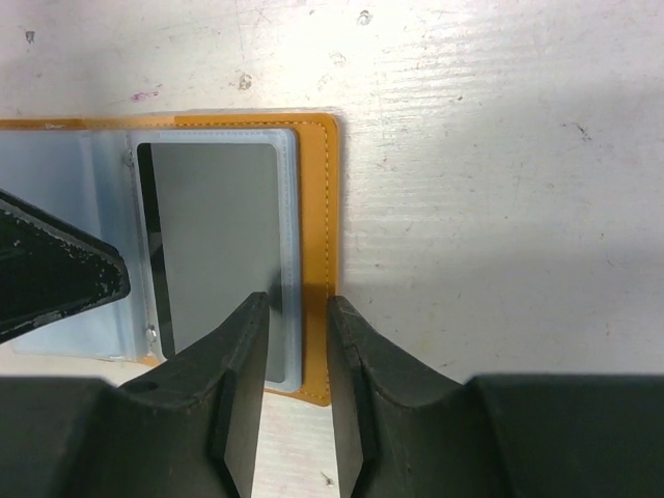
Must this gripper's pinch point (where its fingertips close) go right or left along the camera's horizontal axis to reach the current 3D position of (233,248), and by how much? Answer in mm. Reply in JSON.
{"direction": "left", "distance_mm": 22}

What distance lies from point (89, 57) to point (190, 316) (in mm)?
104

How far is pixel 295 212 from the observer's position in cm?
14.7

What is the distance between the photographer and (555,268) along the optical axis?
5.38 inches

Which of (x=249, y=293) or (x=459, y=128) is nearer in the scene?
(x=459, y=128)

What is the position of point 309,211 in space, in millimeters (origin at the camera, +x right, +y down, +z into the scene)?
(-8, -12, 148)

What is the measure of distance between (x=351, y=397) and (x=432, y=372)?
0.055 ft

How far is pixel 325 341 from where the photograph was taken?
0.161 metres

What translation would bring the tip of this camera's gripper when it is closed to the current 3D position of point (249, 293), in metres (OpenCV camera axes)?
(-0.017, -0.002, 0.010)

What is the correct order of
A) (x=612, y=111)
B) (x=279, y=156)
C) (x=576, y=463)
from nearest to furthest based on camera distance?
1. (x=576, y=463)
2. (x=612, y=111)
3. (x=279, y=156)

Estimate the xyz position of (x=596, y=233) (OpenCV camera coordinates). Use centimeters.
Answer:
(7.4, -0.4, 13.1)

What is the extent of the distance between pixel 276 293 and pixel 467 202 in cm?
6.9

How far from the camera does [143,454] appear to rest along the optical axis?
0.042m

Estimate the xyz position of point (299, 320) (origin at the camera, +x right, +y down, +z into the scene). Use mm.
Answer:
(-12, 25, 157)

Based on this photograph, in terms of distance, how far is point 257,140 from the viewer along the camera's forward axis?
0.144 metres

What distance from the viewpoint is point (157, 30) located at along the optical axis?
15.1 centimetres

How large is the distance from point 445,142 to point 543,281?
51mm

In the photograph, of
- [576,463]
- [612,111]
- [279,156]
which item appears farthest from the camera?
[279,156]

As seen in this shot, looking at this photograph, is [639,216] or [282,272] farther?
[282,272]

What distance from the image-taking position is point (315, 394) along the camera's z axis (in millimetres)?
170

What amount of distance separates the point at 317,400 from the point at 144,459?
0.445 ft

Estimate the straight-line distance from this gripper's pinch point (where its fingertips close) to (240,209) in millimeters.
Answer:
37

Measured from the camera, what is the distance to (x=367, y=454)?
0.061 metres

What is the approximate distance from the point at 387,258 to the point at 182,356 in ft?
0.262

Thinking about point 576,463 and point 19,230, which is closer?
point 576,463

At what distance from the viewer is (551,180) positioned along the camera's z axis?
13.0cm

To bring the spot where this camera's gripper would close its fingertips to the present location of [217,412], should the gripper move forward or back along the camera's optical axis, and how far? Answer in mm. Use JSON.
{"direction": "back", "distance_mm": 87}
